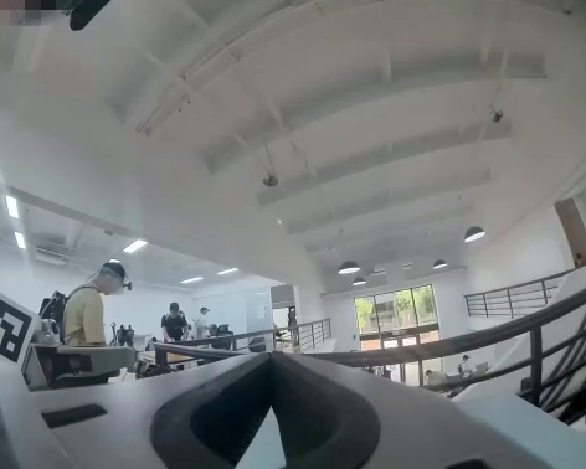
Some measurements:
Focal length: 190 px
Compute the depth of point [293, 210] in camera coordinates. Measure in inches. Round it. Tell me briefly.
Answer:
From the viewpoint of this photo, point [293, 210] is 185 inches away.
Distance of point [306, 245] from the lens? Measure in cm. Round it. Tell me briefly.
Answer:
Point [306, 245] appears at a camera distance of 624 centimetres.
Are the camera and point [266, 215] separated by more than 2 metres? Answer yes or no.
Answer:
Yes.
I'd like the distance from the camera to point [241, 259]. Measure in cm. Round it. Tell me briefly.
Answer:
Point [241, 259] lies at roughly 336 centimetres from the camera.
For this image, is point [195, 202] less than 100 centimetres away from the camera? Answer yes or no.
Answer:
No.
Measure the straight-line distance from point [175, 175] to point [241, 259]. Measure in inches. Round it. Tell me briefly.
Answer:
A string stretched from point [175, 175] to point [241, 259] would measure 71 inches.
